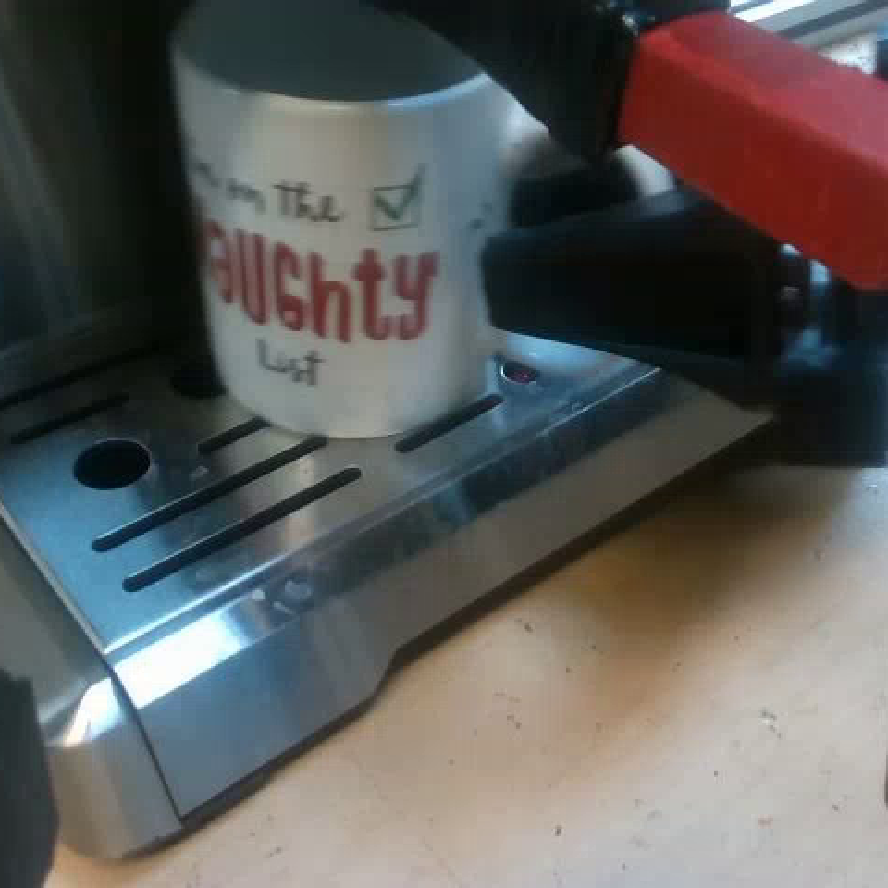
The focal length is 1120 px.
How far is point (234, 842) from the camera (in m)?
0.27
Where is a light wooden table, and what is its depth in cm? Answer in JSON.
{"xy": [659, 703], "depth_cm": 30.5}
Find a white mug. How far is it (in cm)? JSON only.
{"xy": [326, 243], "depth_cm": 25.2}
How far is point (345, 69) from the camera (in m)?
0.23
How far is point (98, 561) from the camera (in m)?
0.26
